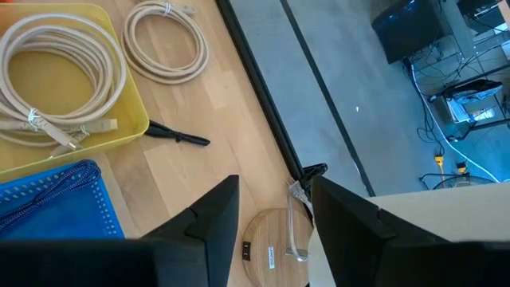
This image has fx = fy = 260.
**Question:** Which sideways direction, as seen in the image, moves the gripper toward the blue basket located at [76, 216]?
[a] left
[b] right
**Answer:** a

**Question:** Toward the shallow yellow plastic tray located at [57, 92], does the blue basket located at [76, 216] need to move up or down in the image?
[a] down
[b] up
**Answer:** b

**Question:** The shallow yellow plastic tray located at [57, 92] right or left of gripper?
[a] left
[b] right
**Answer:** a

